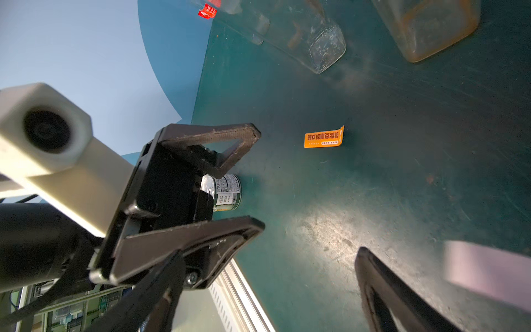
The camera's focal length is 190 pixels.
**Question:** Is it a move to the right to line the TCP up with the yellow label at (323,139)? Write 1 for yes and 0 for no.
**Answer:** 1

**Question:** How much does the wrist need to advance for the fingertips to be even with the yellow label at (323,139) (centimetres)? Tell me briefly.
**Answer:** Looks like 18.1 centimetres.

